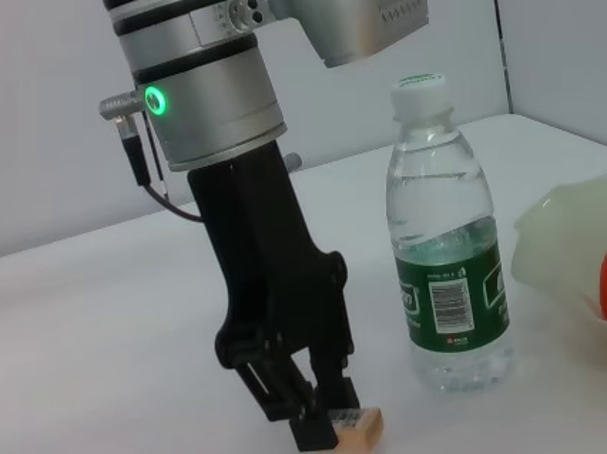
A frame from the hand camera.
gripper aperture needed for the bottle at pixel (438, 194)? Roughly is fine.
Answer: 2 inches
